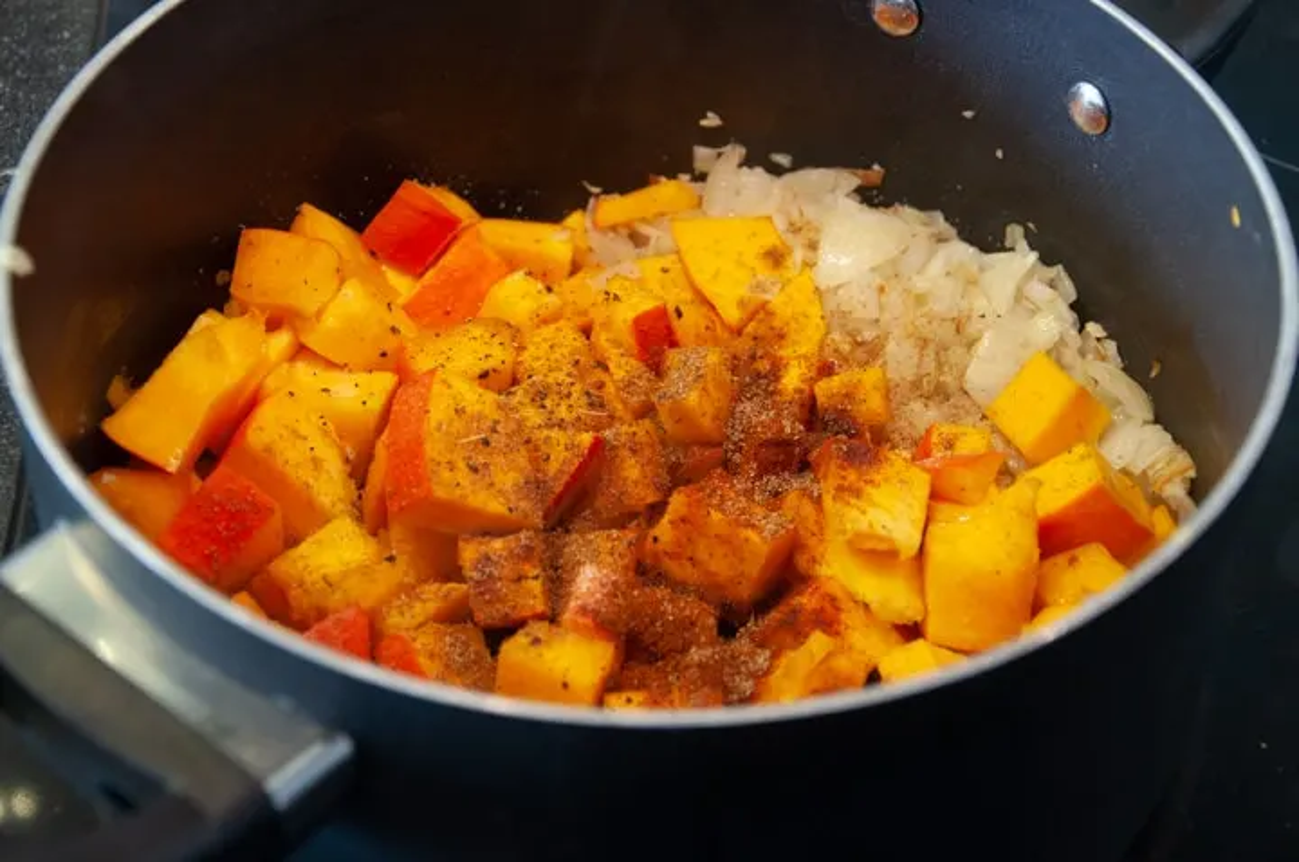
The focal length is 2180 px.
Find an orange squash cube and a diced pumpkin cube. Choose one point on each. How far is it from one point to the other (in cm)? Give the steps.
Orange squash cube: pixel (193, 394), depth ≈ 37.5 cm
Diced pumpkin cube: pixel (982, 570), depth ≈ 35.3 cm
Gap in the image plane ≈ 13.5 cm
Depth gap = 37.5 − 35.3 = 2.2 cm
Straight-line distance = √(gap in the image plane² + depth gap²) = √(13.5² + 2.2²) = 13.7 cm
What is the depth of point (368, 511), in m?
0.375
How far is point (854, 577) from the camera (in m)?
0.361
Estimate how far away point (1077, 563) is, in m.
0.362
